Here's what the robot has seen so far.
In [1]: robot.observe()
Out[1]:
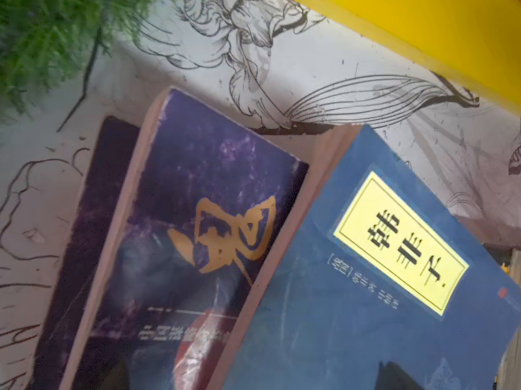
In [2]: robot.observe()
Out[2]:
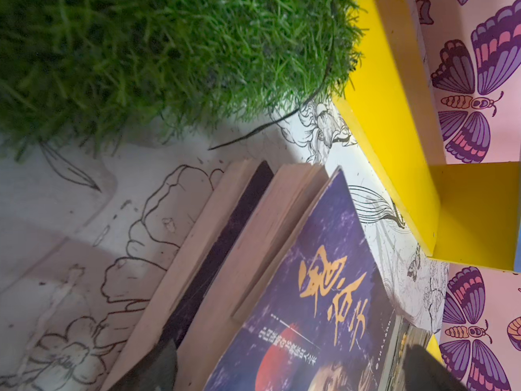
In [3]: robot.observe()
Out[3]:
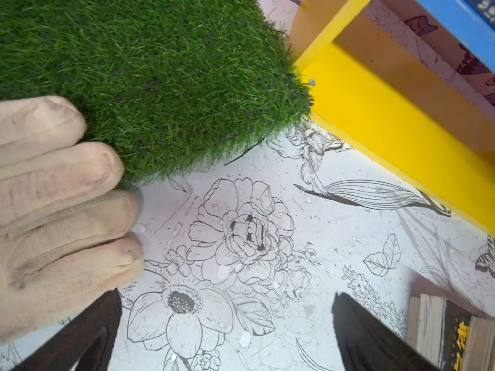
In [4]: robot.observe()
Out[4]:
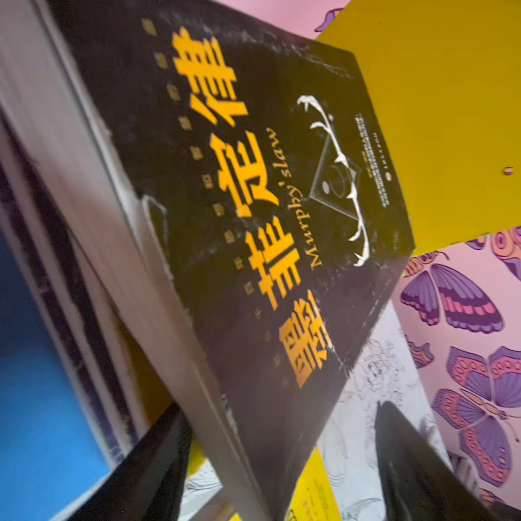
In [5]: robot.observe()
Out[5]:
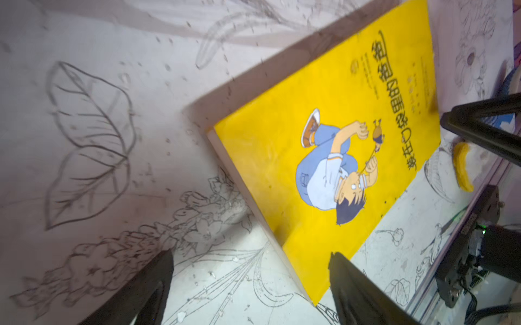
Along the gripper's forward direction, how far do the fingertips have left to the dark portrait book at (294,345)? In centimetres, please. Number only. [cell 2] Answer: 3.4
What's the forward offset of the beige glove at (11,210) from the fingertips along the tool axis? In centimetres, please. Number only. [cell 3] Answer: 5.1
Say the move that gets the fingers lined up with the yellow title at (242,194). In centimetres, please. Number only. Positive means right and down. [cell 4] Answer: [-1.2, -5.8]
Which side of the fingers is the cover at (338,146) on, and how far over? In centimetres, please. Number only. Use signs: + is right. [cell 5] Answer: 6.3
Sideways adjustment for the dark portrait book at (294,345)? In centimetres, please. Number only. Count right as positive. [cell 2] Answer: 0.4
